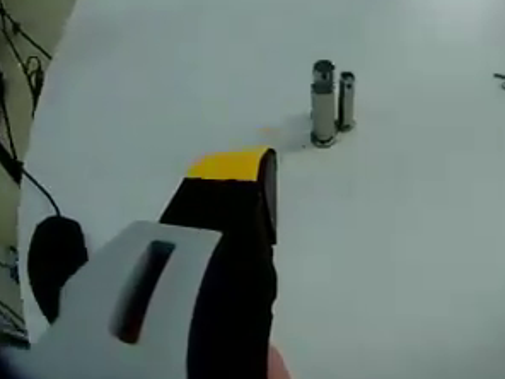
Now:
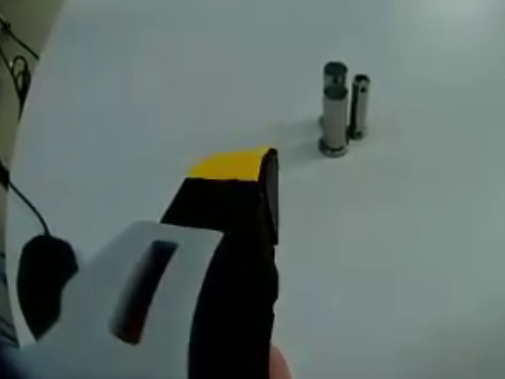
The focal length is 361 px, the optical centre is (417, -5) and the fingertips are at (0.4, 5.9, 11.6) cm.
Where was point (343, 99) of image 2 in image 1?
[331, 94]
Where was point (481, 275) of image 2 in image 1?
[475, 269]
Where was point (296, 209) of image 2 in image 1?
[291, 205]
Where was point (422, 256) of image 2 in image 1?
[415, 247]
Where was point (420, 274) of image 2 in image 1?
[415, 264]
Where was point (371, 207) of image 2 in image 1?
[363, 198]
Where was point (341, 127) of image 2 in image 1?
[330, 120]
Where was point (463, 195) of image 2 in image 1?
[453, 189]
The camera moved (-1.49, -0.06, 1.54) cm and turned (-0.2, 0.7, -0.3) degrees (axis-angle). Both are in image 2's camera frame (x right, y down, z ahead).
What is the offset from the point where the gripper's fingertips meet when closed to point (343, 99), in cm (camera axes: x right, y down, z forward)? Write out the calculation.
Same point in image 1: (331, 94)
Lens distortion: too large to triangulate
Estimated depth ≈ 26.4 cm
Right of the camera ≈ -5.7 cm
Down from the camera ≈ 8.0 cm
From the fingertips = (right, down, depth) - fingertips = (-5.7, 8.0, 26.4) - (0.4, 5.9, 11.6) = (-6.1, 2.1, 14.8) cm
If I closed now, would that point be between the fingertips? no
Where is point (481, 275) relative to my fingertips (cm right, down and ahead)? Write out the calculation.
Same point in image 1: (475, 269)
Lens distortion: too large to triangulate
Estimated depth ≈ 19.3 cm
Right of the camera ≈ 4.5 cm
Down from the camera ≈ 19.6 cm
From the fingertips = (right, down, depth) - fingertips = (4.5, 19.6, 19.3) - (0.4, 5.9, 11.6) = (4.1, 13.7, 7.7) cm
If I closed now, would that point be between the fingertips? no
